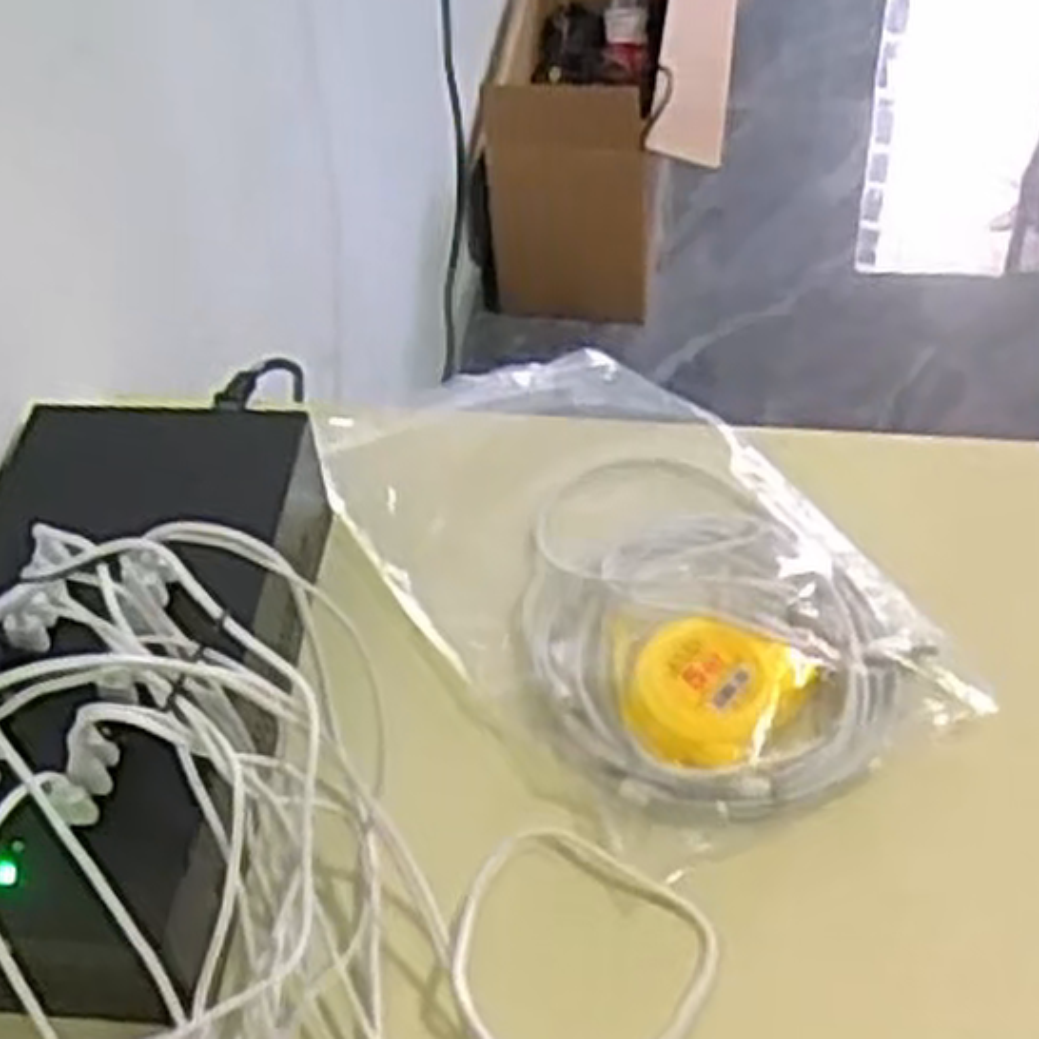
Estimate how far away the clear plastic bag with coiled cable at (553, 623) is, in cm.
72.6
